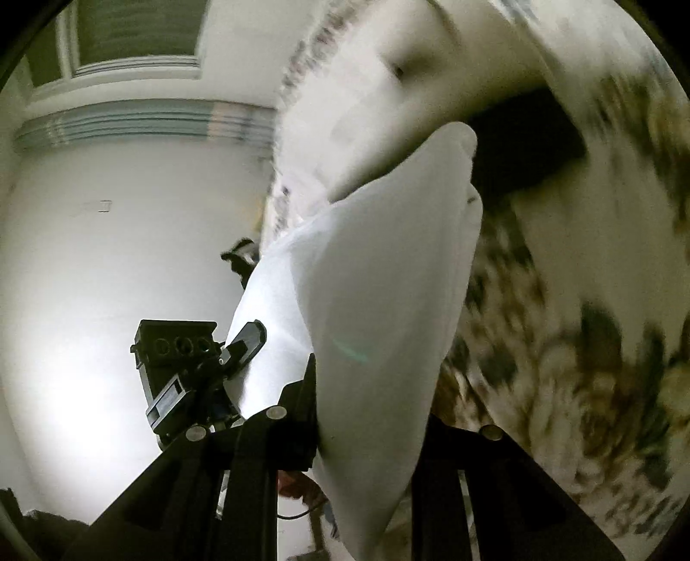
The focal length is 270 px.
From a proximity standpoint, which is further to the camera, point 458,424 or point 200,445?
point 458,424

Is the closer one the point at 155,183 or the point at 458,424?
the point at 458,424

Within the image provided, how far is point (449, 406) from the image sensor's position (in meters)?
0.24

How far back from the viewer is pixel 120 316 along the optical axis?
127.4 cm

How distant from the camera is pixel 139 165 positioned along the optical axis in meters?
1.32

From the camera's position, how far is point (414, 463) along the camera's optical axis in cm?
6.8

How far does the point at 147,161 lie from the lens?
1352mm

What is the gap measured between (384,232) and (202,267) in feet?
5.77

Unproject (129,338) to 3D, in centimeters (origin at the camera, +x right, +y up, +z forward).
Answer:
(-136.4, -29.6, 130.0)

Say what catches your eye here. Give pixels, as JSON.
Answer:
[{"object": "floral bedspread", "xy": [582, 345]}]

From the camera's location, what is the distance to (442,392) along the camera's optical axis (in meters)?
0.25

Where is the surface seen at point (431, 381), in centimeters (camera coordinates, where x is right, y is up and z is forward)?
(2.9, -2.8, 7.8)

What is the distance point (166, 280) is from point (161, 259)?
14.1 cm

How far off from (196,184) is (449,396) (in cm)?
194.3

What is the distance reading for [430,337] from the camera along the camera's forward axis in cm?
8.0

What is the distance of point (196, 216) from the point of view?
5.150ft

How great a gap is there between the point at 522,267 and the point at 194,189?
76.43 inches

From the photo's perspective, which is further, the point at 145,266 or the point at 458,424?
the point at 145,266
